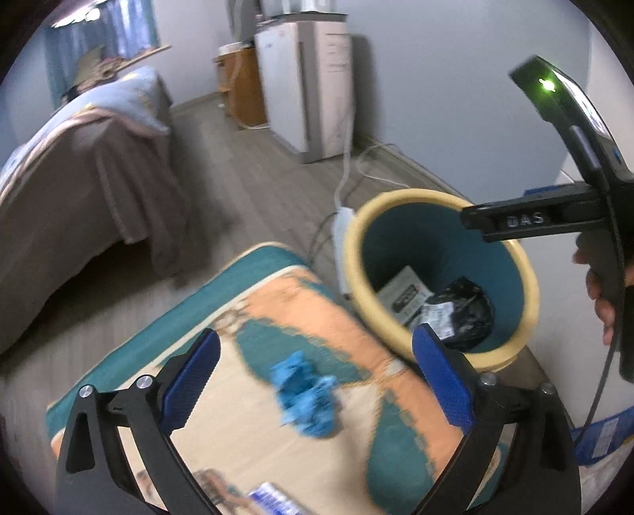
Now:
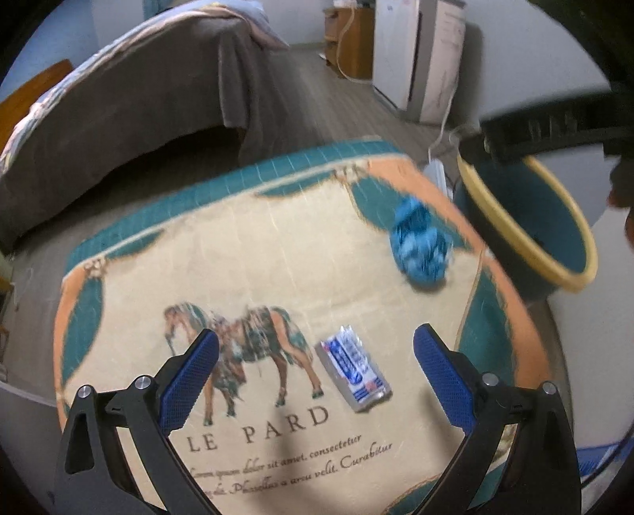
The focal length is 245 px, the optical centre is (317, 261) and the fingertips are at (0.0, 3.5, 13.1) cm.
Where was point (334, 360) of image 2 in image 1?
[263, 505]
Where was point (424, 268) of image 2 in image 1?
[311, 431]
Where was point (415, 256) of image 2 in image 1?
[300, 422]
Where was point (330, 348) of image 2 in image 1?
[256, 498]
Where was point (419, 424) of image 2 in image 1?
out of view
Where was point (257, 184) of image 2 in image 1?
[154, 352]
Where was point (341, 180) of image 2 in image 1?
[224, 333]
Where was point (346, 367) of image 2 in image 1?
[274, 508]
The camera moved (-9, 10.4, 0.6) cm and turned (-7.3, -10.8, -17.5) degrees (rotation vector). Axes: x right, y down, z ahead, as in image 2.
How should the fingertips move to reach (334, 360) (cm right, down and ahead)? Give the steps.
In image 1: (263, 505)
Lens distortion: too large to triangulate
Depth ~ 15.3 cm
Right of the camera ~ 1.1 cm
Down from the camera ~ 6.6 cm
Offset = (right, down, depth) - fingertips = (1.1, 6.6, 15.3) - (0.0, 3.5, 13.1) = (1.1, 3.1, 2.2) cm
Between the fingers? no
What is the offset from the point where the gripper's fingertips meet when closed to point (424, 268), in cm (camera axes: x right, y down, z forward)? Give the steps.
In image 1: (311, 431)
Lens distortion: too large to triangulate
Depth ~ 17.5 cm
Right of the camera ~ 8.1 cm
Down from the camera ~ 0.5 cm
Offset = (right, down, depth) - fingertips = (8.1, 0.5, 17.5) - (0.0, 3.5, 13.1) = (8.1, -3.0, 4.4) cm
Between the fingers? no
